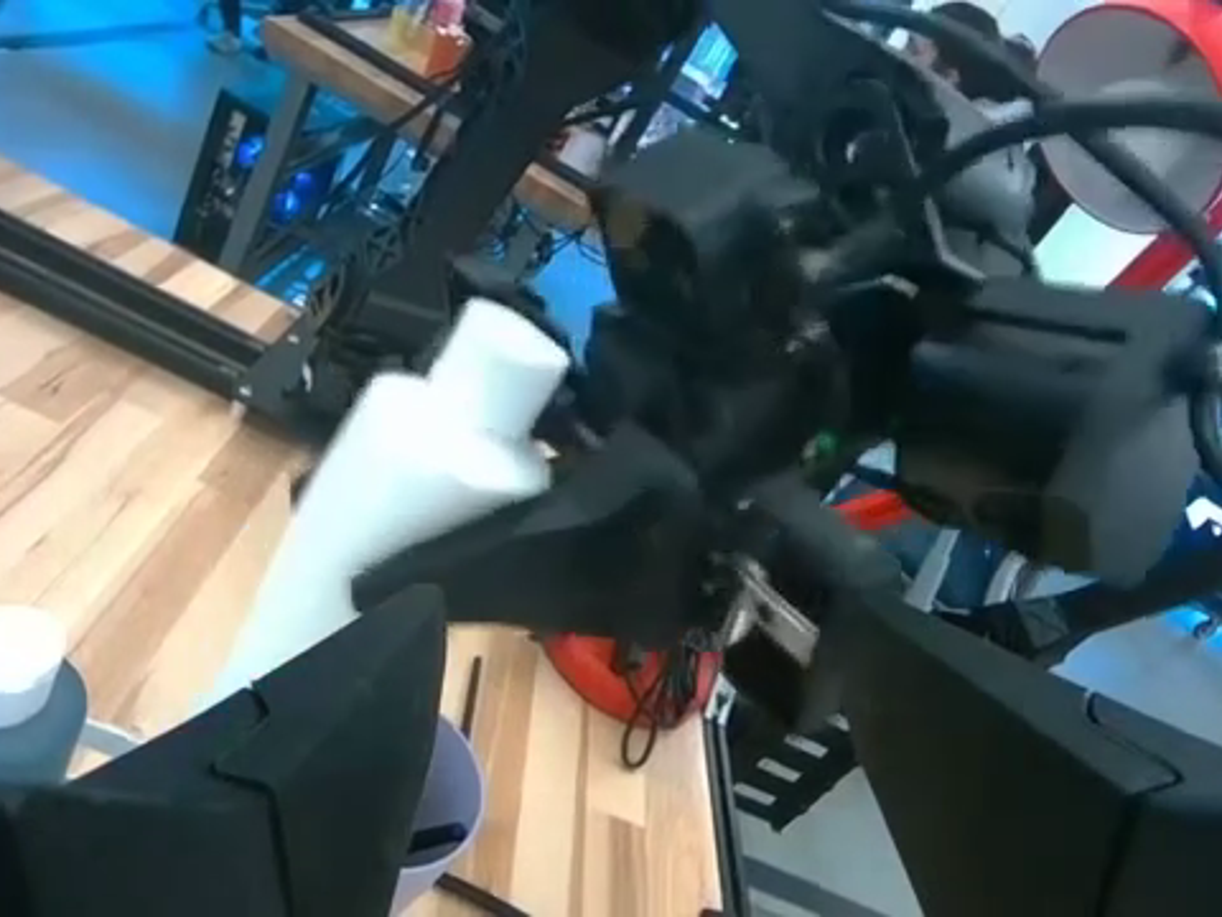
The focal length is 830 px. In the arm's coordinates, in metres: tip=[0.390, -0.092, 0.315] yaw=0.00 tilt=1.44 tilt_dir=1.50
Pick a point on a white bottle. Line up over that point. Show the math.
White bottle: at (398, 459)
Going straight down, the gripper lands: below the picture
Error right in the picture ≈ -0.036 m
Error up in the picture ≈ 0.077 m
Picture right, in the arm's axes = (cos(yaw), sin(yaw)) = (cos(0.00), sin(0.00)) = (1.000, 0.000)
Picture up, in the arm's axes = (-sin(yaw), cos(yaw)) = (0.000, 1.000)
Move = error right × picture right + error up × picture up = -0.036 × (1.000, 0.000) + 0.077 × (0.000, 1.000) = (-0.036, 0.077) m
New position = tip + move = (0.390, -0.092) + (-0.036, 0.077) = (0.354, -0.015) m
Length of the move = √((-0.036)² + 0.077²) = 0.085 m
Lined up before the move (within 0.02 m)? 0.085 ≥ 0.02, so no
